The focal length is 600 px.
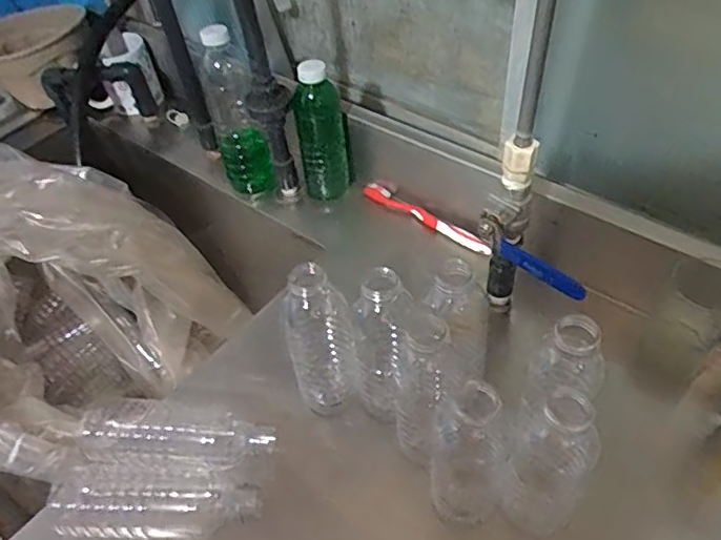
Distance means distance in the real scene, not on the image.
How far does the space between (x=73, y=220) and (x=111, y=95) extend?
0.262 m

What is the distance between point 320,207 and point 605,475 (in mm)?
470

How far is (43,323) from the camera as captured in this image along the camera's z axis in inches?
39.88

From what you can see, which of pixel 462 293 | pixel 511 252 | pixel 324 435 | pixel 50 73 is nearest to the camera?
pixel 462 293

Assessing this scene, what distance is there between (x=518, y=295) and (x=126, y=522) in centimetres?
45.0

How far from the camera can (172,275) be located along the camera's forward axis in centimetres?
88.4

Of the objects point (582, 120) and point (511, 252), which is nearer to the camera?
point (511, 252)

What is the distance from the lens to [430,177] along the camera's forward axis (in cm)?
77.8

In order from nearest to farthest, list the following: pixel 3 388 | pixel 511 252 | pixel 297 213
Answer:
pixel 511 252 → pixel 3 388 → pixel 297 213

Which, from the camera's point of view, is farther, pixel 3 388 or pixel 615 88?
pixel 3 388

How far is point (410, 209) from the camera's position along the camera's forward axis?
0.752 meters

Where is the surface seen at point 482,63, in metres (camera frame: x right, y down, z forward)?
(0.147, -0.248, 0.725)

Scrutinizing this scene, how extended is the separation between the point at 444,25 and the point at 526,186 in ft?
1.009

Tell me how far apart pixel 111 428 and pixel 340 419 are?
8.35 inches

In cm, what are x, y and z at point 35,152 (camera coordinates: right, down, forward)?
(-56.3, -20.3, 104.5)

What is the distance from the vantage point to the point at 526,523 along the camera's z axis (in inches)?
19.32

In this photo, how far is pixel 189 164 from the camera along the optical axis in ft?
3.395

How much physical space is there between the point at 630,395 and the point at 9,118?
1052 mm

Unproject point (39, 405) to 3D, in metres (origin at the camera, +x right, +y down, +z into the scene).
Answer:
(-0.377, 0.159, 0.709)

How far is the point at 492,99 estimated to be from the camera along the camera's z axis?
0.752m

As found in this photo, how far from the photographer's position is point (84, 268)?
0.779 meters

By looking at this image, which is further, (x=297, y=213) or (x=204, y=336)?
(x=204, y=336)

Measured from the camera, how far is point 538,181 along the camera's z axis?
0.623m
